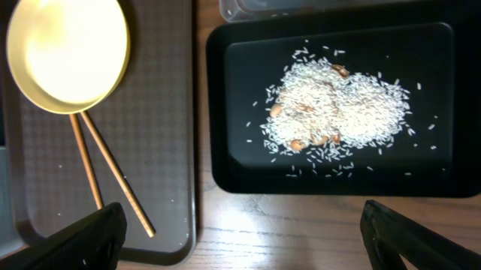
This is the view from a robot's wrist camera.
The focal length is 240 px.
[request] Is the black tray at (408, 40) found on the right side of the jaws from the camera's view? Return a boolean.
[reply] True
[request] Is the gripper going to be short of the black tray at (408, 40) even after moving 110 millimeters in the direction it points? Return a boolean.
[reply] True
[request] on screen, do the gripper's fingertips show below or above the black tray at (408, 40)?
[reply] Below
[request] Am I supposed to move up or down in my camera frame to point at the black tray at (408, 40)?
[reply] Up
